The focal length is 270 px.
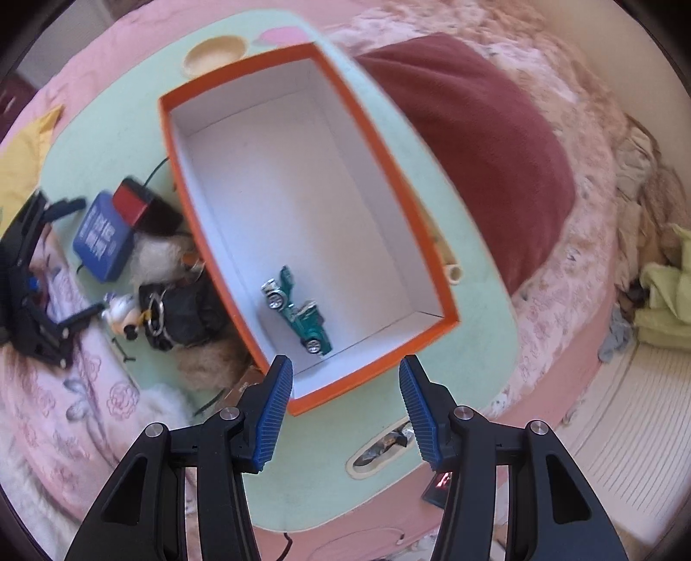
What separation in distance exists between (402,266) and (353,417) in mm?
126

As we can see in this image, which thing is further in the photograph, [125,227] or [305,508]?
[305,508]

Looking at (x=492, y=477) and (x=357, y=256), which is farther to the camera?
(x=357, y=256)

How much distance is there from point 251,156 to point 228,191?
0.035m

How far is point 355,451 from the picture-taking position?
7.71 inches

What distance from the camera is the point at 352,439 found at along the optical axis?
0.196m

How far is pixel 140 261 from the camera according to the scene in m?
0.148

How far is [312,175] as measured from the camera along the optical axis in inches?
7.60

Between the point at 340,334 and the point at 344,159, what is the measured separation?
0.139 meters

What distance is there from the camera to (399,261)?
193mm

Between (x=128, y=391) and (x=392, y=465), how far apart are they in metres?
0.254

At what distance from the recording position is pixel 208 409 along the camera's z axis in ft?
0.630

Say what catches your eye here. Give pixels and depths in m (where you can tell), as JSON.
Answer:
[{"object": "orange box", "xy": [182, 173]}, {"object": "green toy car", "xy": [298, 313], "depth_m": 0.188}, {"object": "dark red pillow", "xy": [484, 143]}]

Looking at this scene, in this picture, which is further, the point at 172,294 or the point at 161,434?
the point at 172,294

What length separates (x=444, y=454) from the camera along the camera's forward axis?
0.056 meters

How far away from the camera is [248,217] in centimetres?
18.8

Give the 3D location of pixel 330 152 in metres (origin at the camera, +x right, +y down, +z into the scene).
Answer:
(-0.009, -0.114, 0.194)

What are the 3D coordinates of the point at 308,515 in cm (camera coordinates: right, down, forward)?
(-3.4, 22.8, 19.5)
